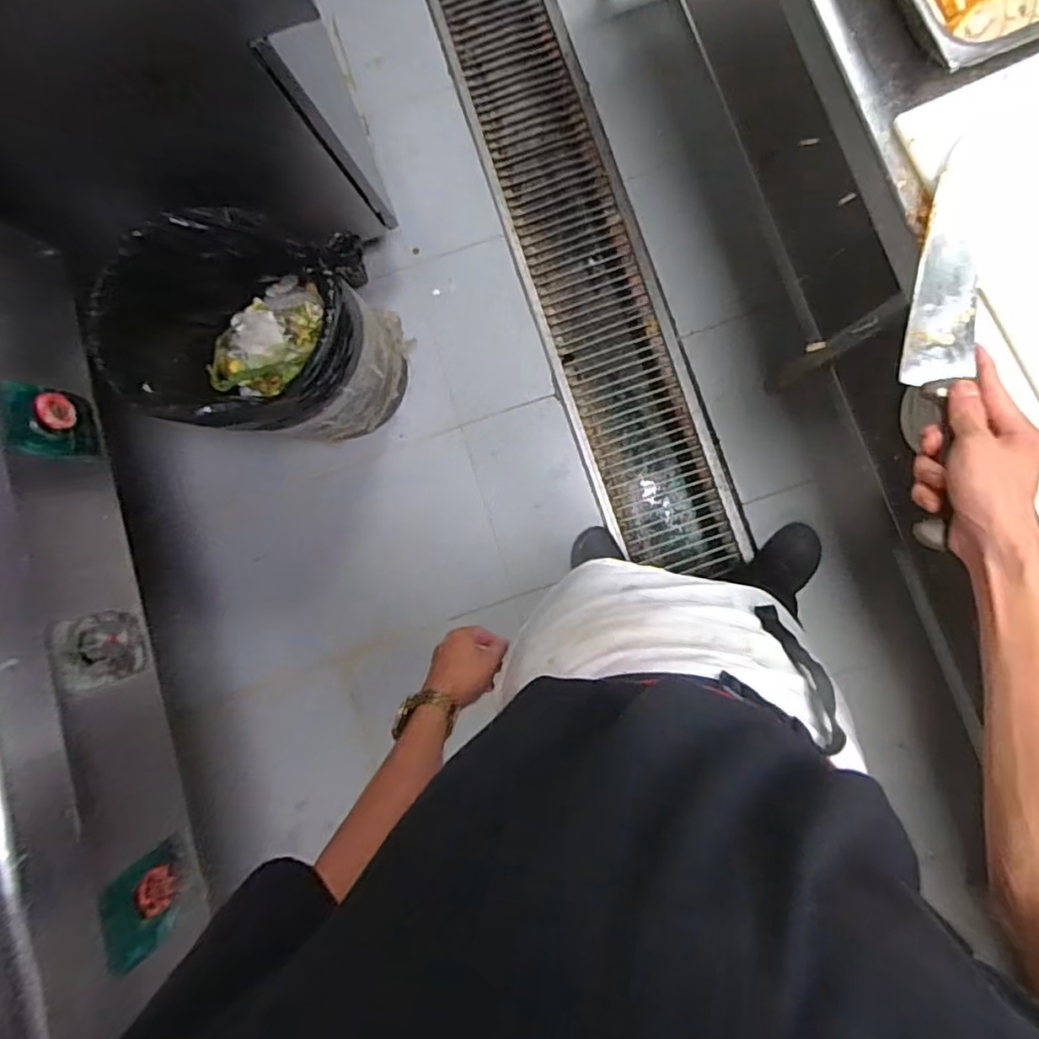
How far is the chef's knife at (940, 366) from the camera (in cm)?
53.0
